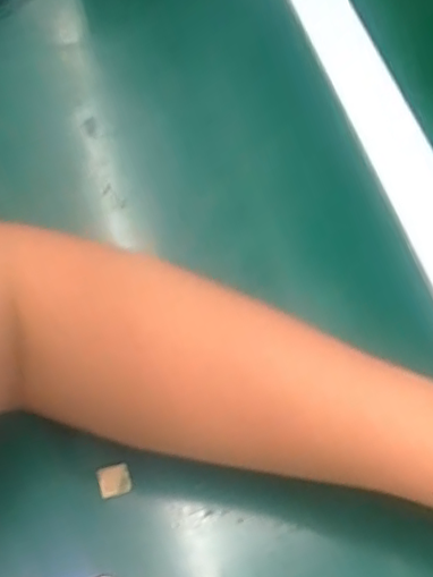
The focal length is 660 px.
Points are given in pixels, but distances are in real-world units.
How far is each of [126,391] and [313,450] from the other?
0.084 metres

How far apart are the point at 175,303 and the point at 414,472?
12.1 cm

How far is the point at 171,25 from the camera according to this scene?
1.730 ft

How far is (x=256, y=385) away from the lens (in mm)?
278

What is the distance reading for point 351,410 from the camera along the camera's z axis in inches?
10.81

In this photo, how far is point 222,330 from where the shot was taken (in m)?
0.284

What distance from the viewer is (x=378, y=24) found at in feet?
4.798

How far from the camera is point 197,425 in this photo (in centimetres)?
28.9

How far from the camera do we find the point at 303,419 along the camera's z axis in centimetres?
27.4

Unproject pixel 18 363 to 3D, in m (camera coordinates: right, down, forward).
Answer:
(-0.083, 0.032, 0.274)

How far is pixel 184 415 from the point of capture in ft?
0.944

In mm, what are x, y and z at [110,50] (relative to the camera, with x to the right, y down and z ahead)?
(-77, -161, 518)

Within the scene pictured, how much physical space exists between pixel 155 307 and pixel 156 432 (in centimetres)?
6.0

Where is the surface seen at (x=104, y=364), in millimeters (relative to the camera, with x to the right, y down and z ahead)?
(-47, 33, 277)

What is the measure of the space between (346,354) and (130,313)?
0.093m

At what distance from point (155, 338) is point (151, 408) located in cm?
3.4

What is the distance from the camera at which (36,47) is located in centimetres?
52.7
